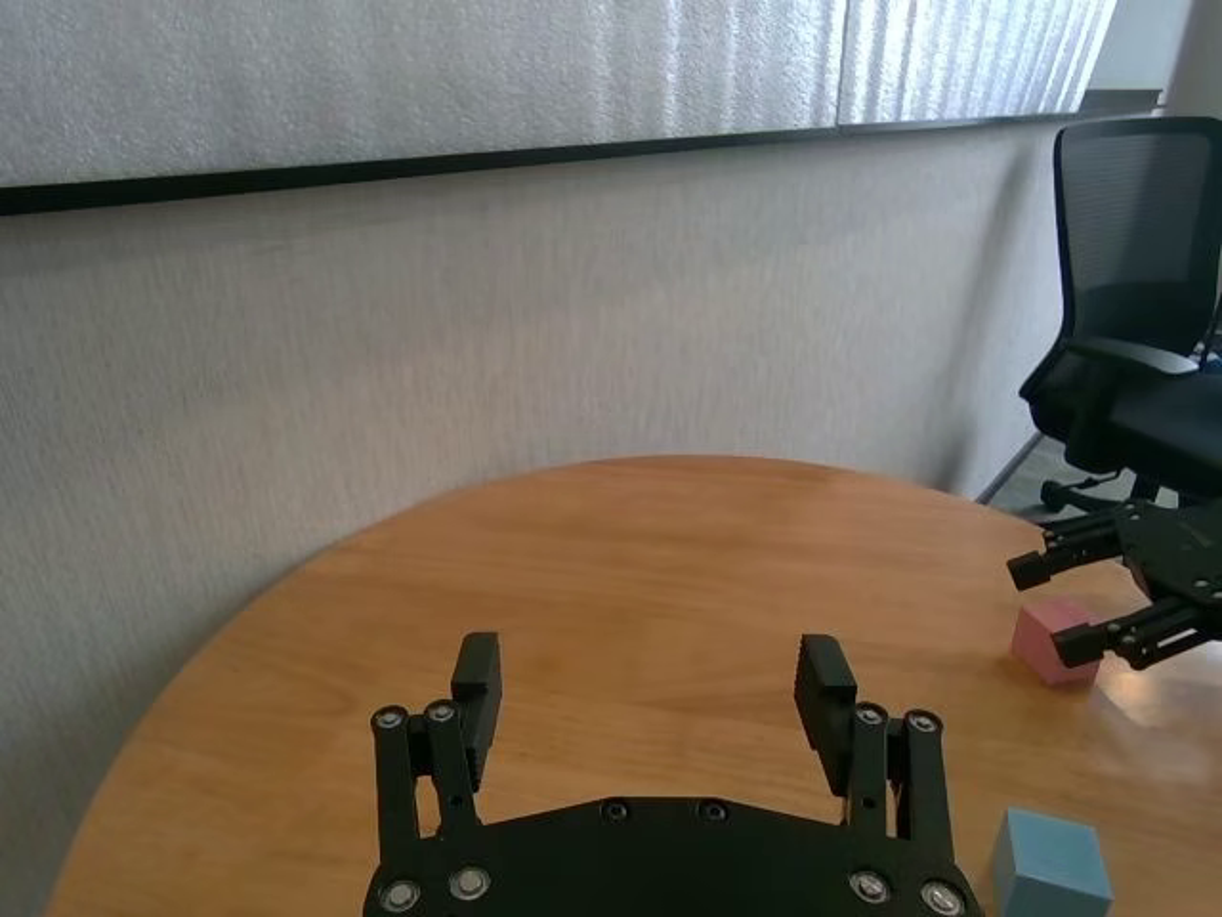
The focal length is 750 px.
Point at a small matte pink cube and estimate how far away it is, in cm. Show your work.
Location: (1051, 616)
Edges: (1050, 598), (1057, 682)
Apparent size = sqrt((1057 - 1050)^2 + (682 - 598)^2) = 84 px
Actual size ≈ 4.3 cm
Distance from the camera = focal length * actual size / apparent size = 750 * 4.3 / 84 = 38.4 cm
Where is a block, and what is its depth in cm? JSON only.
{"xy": [1051, 874], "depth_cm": 26.0}
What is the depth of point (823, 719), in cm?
15.2
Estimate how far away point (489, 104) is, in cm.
50.2
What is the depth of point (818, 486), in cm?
59.3
